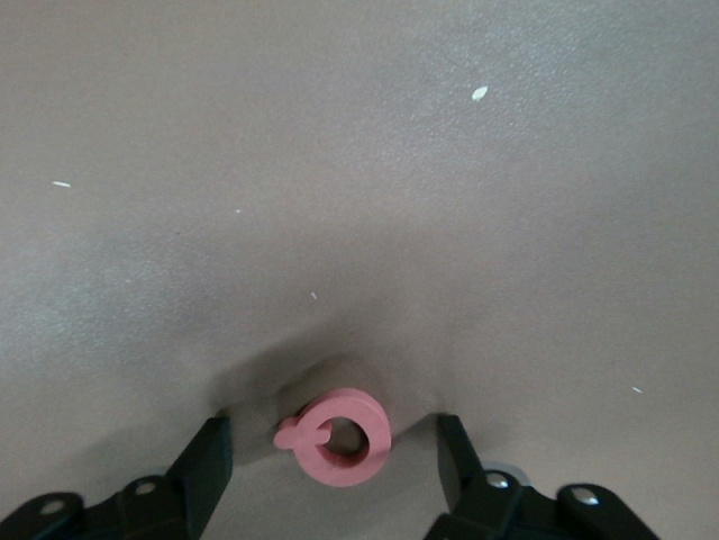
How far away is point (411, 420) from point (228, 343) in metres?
0.068

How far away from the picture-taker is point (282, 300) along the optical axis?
143 millimetres

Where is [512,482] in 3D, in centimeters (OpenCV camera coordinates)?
(3.7, 5.2, 10.7)

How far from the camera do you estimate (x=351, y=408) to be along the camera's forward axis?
142 mm

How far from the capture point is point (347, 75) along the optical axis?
13.2cm

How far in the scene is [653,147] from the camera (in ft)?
0.449

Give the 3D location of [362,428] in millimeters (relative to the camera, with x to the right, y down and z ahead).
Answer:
(0, 51, 143)

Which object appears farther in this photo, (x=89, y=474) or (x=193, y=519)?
(x=89, y=474)

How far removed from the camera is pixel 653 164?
0.452 feet

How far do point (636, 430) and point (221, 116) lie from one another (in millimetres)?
176

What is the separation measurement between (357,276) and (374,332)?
0.065ft

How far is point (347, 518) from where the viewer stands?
0.514 feet

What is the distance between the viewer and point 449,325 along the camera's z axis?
0.145 m

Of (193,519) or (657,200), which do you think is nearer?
(193,519)

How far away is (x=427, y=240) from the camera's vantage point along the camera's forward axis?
0.140 meters

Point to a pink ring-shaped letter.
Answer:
(337, 437)

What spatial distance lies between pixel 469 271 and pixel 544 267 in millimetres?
25
